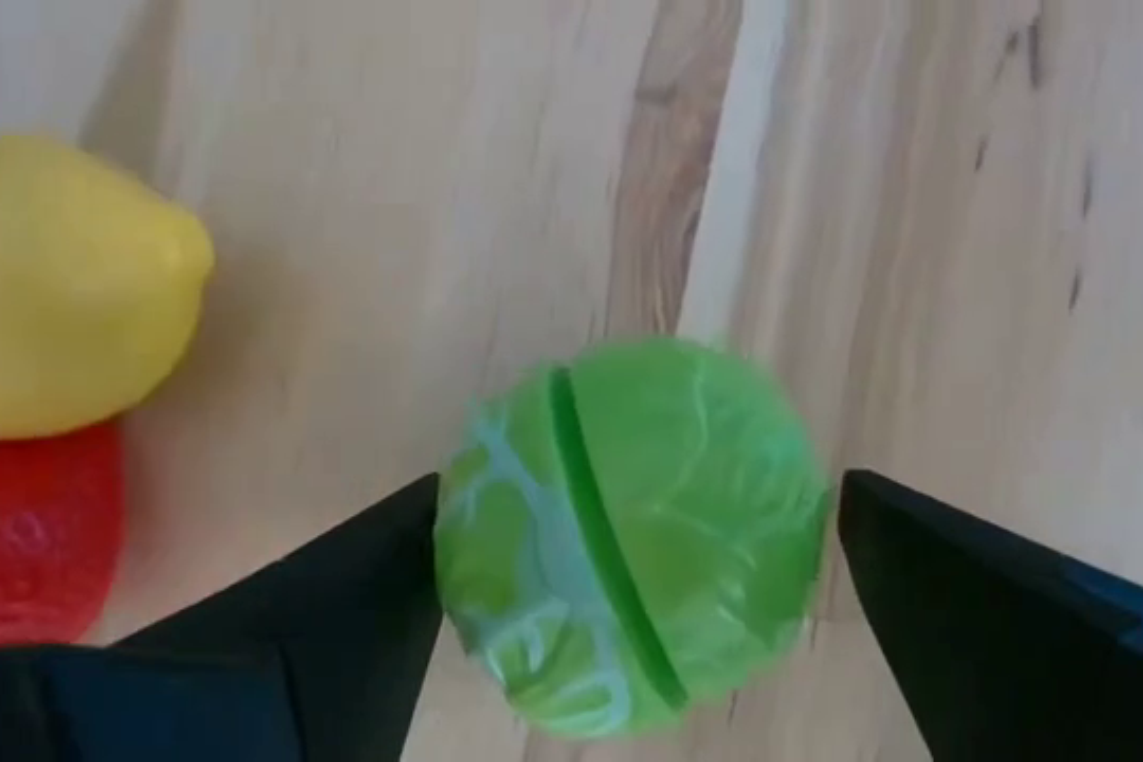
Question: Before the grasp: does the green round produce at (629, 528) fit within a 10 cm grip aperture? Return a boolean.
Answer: True

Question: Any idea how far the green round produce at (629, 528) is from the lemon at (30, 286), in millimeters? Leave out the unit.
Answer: 82

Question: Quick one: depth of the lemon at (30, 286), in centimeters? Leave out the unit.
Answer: 8.7

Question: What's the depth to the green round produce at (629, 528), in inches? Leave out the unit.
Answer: 3.1

